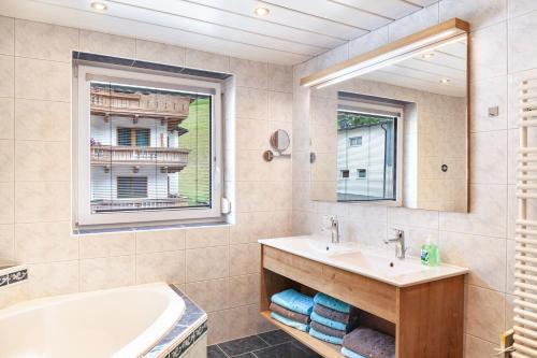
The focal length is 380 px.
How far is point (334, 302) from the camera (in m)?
2.33
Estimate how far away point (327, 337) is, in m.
2.29
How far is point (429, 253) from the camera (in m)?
2.00
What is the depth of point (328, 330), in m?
2.29
